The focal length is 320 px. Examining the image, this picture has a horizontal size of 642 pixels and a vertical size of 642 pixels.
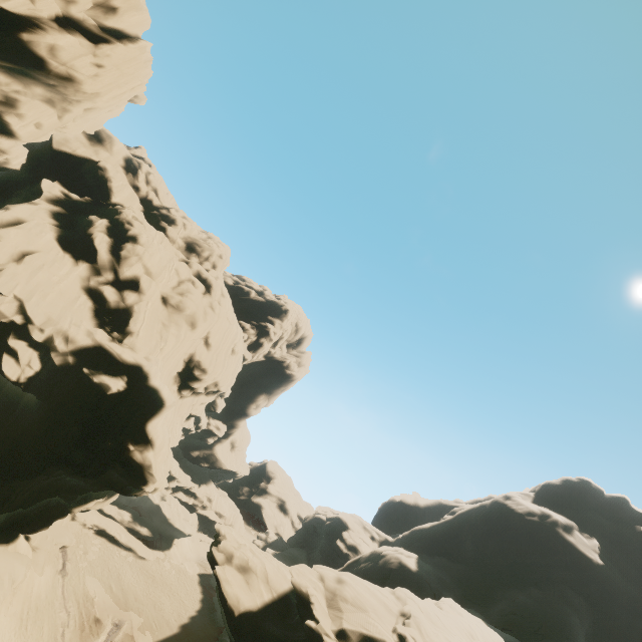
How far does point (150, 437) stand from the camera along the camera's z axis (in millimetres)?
21953

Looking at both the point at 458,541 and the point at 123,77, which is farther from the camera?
the point at 458,541

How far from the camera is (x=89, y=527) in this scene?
4222cm

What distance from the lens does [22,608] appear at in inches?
1148

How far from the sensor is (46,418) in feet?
65.5

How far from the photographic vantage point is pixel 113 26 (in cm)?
2545

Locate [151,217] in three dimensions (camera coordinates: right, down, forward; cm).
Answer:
(-2276, -1398, 4322)

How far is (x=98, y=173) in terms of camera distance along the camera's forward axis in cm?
3747

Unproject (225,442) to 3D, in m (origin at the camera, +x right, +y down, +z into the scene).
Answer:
(-21.56, 27.43, 72.25)

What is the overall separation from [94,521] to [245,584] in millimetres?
33177

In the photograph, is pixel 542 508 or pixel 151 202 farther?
pixel 542 508

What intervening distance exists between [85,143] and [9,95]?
16.8 meters

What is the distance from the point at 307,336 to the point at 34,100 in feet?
180

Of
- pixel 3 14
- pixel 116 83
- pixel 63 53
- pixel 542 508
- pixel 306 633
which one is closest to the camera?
pixel 306 633

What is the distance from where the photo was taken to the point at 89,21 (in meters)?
24.2

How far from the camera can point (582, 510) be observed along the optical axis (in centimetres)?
5219

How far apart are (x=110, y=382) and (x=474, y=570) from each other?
171ft

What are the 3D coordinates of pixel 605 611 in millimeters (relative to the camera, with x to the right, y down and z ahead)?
(34635, 35368, 39094)

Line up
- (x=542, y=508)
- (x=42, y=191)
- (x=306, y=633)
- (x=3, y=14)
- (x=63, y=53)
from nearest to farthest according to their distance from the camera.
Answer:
1. (x=306, y=633)
2. (x=3, y=14)
3. (x=63, y=53)
4. (x=42, y=191)
5. (x=542, y=508)

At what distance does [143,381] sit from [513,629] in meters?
46.8

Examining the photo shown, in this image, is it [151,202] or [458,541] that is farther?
[458,541]

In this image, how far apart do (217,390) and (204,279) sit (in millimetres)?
13638

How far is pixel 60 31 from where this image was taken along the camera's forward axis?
21984 millimetres
